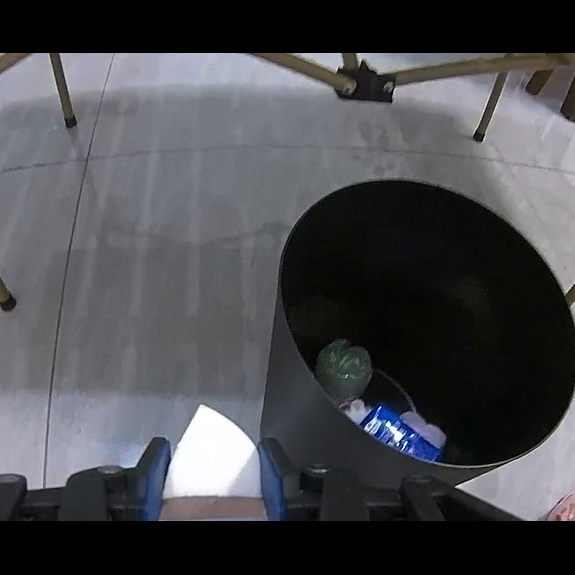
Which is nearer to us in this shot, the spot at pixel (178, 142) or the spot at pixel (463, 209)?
the spot at pixel (463, 209)

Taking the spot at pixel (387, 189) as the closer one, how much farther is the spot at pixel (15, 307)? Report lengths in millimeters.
203 mm

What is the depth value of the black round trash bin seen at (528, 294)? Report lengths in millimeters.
339 mm

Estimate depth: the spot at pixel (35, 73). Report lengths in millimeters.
928 mm

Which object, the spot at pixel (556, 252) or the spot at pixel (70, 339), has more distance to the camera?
the spot at pixel (556, 252)

